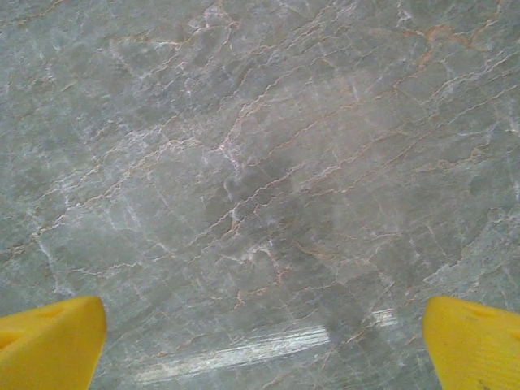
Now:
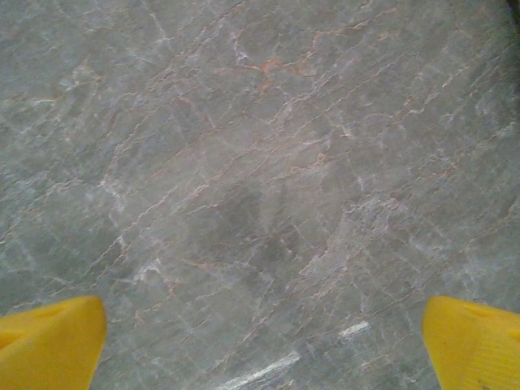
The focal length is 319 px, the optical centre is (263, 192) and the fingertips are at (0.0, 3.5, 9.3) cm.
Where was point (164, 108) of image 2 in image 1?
[303, 69]
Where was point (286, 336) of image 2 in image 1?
[395, 345]
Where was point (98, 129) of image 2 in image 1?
[224, 84]
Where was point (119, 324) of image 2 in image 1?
[218, 302]
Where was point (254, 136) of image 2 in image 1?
[402, 118]
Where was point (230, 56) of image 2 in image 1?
[391, 15]
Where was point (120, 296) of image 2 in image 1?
[224, 273]
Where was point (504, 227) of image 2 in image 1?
out of view
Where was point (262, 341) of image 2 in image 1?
[369, 345]
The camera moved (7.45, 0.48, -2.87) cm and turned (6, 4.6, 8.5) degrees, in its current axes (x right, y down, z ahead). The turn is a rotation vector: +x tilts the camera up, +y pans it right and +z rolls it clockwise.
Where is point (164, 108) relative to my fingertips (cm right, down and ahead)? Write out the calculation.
Same point in image 1: (303, 69)
Lens distortion: small
Corrected for the turn = (303, 69) rotated by (-6, -4.6, -8.5) degrees = (261, 104)
Disparity in x = 261 − 164 = 97 px
Pixels from centre = 261 − 263 = -2 px
Depth = (focal length × move right − pixels from centre × move ahead) ÷ disparity = (319 × 7.45 − (-2) × (-2.87)) ÷ 97 = (2376.55 − 5.74) ÷ 97 = 2370.81 ÷ 97 = 24.4 cm
Right of the camera = (x − centre x) × depth ÷ focal length = (164 − 263) × 24.4 ÷ 319 = -7.6 cm
Down from the camera = (y − centre y) × depth ÷ focal length = (108 − 192) × 24.4 ÷ 319 = -6.4 cm
Offset = (right, down, depth) − fingertips = (-7.6, -6.4, 24.4) − (0.0, 3.5, 9.3) = (-7.6, -9.9, 15.1) cm
Would closing now pinch that exact spot? no
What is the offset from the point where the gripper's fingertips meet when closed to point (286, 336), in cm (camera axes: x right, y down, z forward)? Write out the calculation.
Same point in image 1: (395, 345)
Lens distortion: small
Corrected for the turn = (395, 345) rotated by (-6, -4.6, -8.5) degrees = (396, 362)
Disparity in x = 396 − 286 = 110 px
Pixels from centre = 396 − 263 = 133 px
Depth = (focal length × move right − pixels from centre × move ahead) ÷ disparity = (319 × 7.45 − 133 × (-2.87)) ÷ 110 = (2376.55 − (-381.71)) ÷ 110 = 2758.26 ÷ 110 = 25.1 cm
Right of the camera ≈ 1.8 cm
Down from the camera ≈ 11.5 cm
Offset = (right, down, depth) − fingertips = (1.8, 11.5, 25.1) − (0.0, 3.5, 9.3) = (1.8, 8.0, 15.8) cm
Would closing now pinch that exact spot? no
